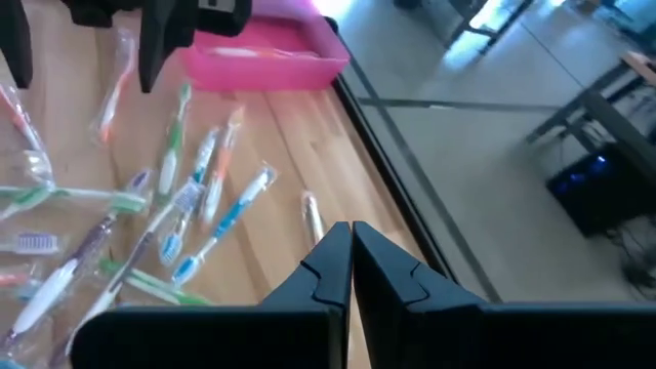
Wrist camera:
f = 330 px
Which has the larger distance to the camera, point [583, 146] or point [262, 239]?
point [583, 146]

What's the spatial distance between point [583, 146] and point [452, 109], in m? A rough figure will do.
~1.2 m

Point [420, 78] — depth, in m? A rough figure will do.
~2.6 m

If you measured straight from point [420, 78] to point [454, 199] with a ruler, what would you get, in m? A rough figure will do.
~1.1 m

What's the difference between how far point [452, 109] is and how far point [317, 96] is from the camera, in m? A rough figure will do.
~1.9 m

